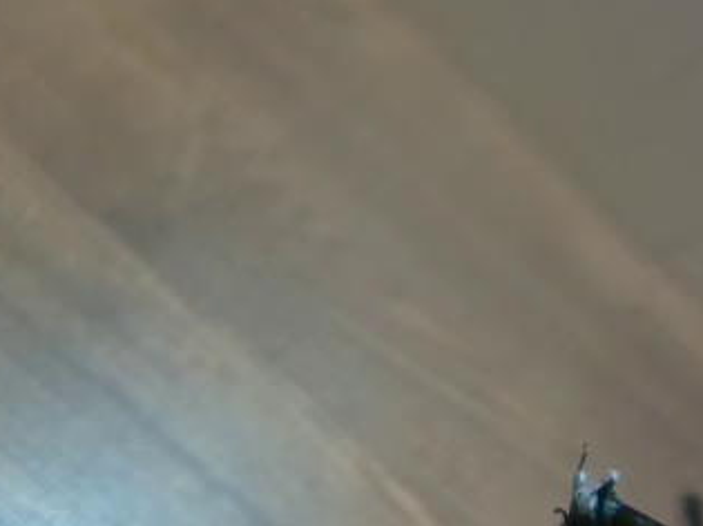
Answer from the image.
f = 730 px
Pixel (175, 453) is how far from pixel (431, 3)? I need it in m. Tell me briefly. Pixel (431, 3) and pixel (175, 453) sit about 0.461m from each other.
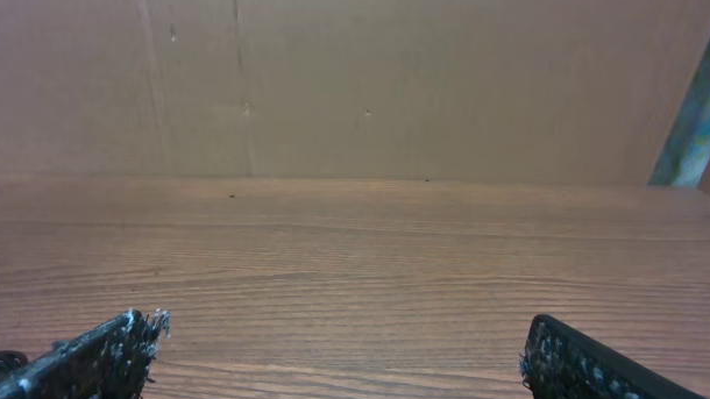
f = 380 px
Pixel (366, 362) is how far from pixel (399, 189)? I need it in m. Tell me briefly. Pixel (399, 189) and pixel (366, 362) sit about 0.338m from each other.
